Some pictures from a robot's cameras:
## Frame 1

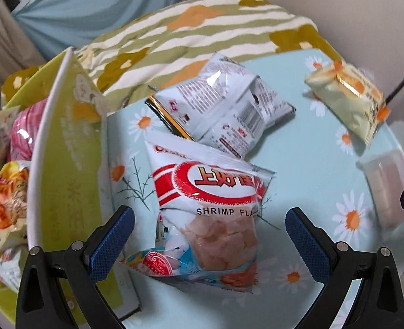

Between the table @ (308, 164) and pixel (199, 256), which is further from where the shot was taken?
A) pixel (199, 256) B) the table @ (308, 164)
B)
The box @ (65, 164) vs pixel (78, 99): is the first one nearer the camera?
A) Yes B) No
A)
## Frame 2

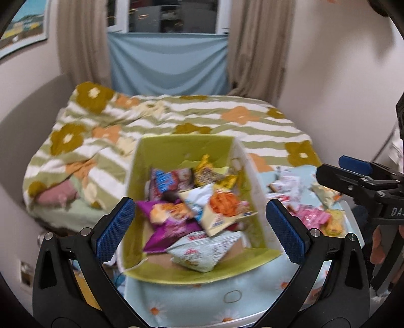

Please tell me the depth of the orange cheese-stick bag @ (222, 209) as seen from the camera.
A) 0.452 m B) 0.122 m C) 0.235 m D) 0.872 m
C)
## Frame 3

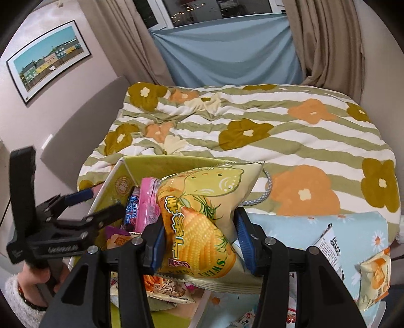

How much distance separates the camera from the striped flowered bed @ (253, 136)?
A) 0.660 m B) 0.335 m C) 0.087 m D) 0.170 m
A)
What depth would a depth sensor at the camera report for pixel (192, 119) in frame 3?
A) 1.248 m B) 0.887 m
B)
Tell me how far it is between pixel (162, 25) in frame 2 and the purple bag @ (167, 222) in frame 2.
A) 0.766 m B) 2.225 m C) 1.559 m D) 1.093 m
C)
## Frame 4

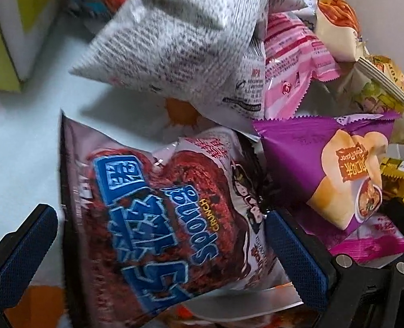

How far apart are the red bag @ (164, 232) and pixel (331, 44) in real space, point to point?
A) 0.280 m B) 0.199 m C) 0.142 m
B)
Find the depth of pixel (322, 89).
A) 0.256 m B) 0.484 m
A)
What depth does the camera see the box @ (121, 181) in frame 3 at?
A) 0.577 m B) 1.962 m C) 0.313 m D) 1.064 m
C)
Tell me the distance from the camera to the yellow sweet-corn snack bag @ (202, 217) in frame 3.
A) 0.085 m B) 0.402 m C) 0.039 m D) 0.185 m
A)
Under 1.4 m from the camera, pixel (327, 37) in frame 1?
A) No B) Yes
B)
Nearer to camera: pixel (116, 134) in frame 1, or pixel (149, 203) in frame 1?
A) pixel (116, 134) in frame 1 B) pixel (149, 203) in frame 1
B)
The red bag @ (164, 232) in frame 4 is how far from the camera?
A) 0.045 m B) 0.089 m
B)
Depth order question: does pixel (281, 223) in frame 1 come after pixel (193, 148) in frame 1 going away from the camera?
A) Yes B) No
A)
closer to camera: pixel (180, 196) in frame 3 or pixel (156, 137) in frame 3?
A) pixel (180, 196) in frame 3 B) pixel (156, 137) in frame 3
A)
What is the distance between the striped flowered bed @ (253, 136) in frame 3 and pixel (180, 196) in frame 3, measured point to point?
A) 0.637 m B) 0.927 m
A)
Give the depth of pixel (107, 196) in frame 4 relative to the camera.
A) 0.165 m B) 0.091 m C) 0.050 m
B)
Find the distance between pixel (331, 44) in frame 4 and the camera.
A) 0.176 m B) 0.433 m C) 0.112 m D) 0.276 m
A)
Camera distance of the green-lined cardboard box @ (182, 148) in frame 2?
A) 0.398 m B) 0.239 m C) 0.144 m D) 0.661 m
A)
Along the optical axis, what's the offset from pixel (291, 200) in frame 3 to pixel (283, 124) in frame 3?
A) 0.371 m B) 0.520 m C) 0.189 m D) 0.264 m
C)
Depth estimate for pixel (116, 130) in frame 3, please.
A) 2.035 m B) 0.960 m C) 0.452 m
B)
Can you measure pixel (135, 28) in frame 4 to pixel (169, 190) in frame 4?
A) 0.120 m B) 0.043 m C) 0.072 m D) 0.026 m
C)
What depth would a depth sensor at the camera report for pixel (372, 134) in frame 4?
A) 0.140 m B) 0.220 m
A)
